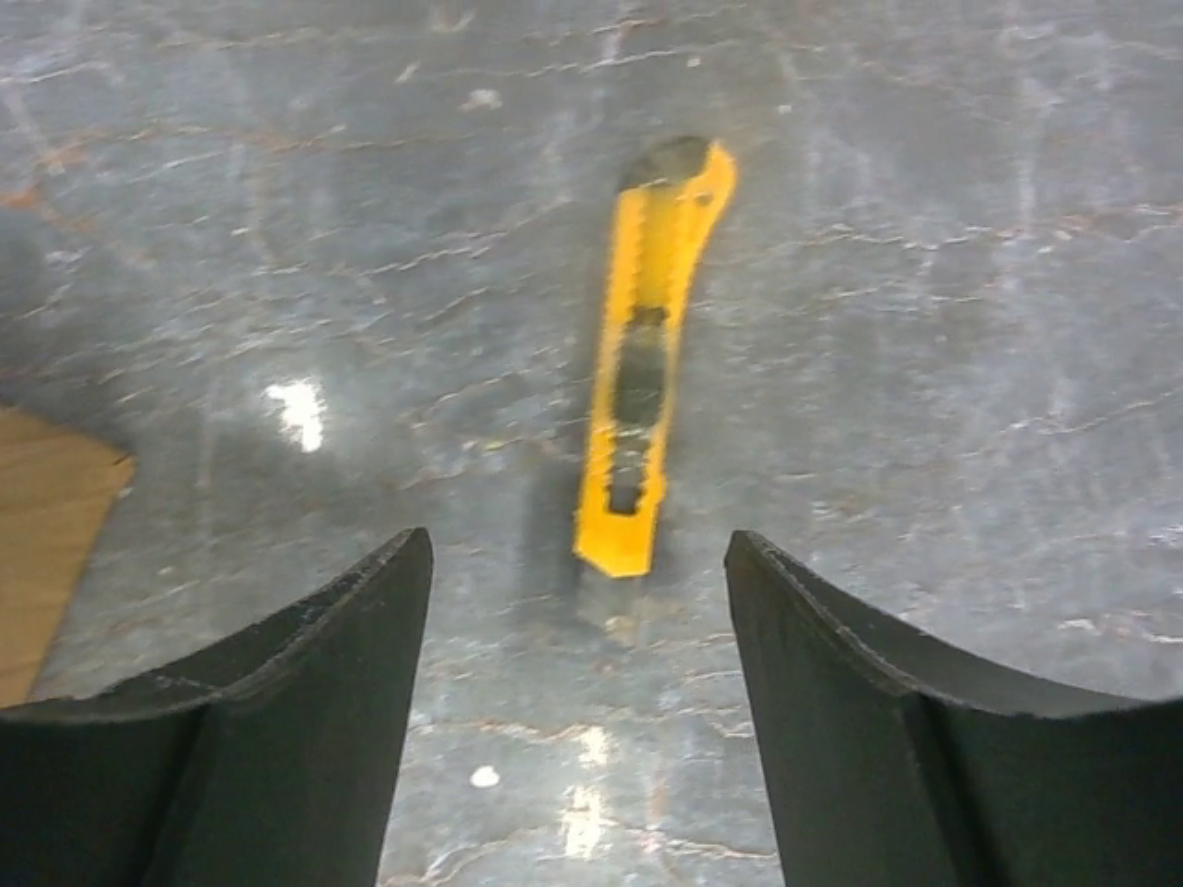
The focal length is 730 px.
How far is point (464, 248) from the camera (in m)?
0.21
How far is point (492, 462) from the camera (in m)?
0.22
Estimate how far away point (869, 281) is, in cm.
22.2
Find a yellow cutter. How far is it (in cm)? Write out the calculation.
Position in the image: (675, 193)
Opposite edges: (594, 563), (687, 137)
Size in the image = √((687 - 594)² + (563 - 137)²) = 436 px
Physical size ≈ 13.0 cm
Distance = focal length × physical size / size in the image = 730 × 13.0 / 436 = 21.8 cm
